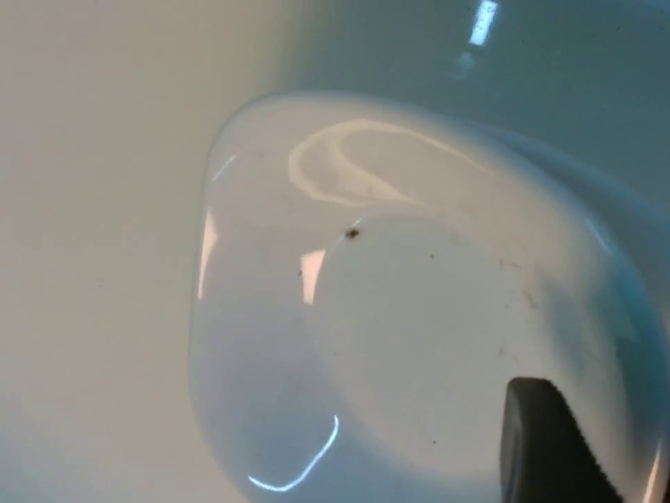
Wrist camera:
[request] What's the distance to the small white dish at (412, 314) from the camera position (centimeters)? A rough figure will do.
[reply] Estimated at 19 centimeters.
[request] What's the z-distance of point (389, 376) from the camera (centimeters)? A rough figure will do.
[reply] Around 19 centimeters.
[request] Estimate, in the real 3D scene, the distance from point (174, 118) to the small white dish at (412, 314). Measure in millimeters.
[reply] I get 101 millimeters.
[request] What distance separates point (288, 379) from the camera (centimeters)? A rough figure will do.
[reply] Close to 20 centimeters.
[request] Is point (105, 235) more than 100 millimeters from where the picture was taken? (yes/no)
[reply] Yes.
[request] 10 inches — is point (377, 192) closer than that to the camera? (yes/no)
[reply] Yes.
